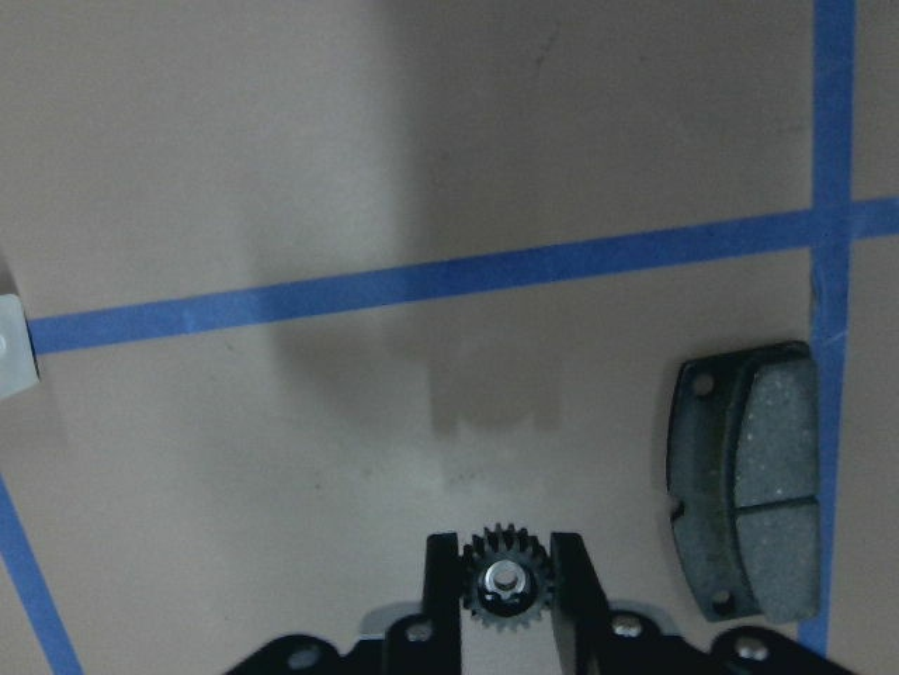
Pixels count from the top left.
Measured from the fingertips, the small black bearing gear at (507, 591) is 0.7 cm away.
